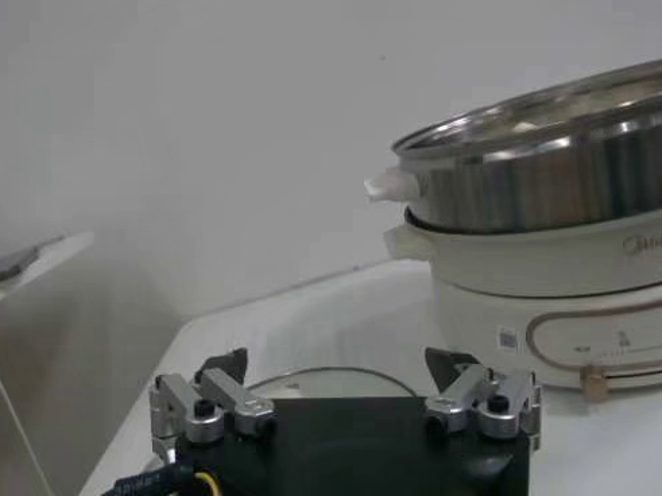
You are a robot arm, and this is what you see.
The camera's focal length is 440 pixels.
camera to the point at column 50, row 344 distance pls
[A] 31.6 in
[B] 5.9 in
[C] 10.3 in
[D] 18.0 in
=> [A] 31.6 in
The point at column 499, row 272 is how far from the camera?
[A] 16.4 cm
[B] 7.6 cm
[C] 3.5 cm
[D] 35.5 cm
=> [D] 35.5 cm
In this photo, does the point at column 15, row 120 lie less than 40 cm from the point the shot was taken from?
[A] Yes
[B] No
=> [B] No
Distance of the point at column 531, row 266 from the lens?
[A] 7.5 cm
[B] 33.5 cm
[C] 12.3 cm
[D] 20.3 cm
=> [B] 33.5 cm
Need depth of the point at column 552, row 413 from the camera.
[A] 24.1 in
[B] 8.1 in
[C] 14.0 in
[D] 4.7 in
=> [C] 14.0 in
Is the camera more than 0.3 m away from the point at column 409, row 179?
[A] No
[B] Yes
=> [B] Yes
